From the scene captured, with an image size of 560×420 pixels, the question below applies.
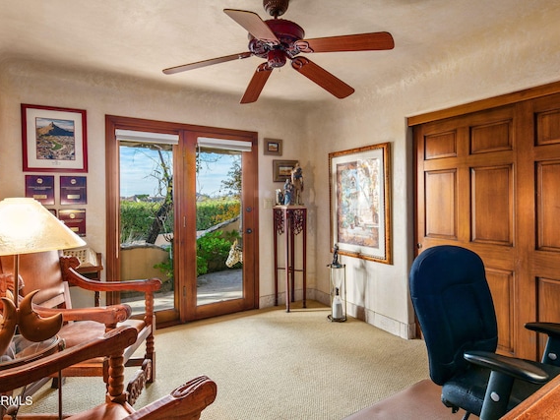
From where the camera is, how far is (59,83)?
10.0 ft

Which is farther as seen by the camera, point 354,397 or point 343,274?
point 343,274

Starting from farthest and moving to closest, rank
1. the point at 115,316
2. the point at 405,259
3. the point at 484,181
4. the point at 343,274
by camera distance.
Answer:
the point at 343,274 → the point at 405,259 → the point at 484,181 → the point at 115,316

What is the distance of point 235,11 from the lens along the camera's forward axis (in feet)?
4.40

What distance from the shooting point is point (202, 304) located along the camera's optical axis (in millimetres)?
3814

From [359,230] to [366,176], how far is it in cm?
59

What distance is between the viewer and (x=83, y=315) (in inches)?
77.5

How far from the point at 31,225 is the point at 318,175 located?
10.6 feet

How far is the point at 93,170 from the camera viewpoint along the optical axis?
10.5 ft

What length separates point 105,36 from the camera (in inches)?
93.3

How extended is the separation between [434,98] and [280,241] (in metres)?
2.28

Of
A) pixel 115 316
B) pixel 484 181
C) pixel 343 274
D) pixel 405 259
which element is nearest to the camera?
pixel 115 316

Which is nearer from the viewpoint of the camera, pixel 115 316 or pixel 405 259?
pixel 115 316

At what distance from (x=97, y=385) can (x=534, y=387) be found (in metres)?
2.62

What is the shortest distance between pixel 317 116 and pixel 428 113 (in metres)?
1.53

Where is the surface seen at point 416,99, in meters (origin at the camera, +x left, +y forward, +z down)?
(-1.23, 3.12, -0.99)

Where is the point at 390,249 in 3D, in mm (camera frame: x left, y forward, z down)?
(-1079, 3380, 385)

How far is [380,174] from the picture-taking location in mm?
3469

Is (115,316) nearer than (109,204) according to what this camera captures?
Yes

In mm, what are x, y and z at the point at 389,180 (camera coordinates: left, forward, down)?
(-1070, 3382, -289)

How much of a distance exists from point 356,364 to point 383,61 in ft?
8.02

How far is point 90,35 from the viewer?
2.35 m

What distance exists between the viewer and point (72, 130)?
3108mm
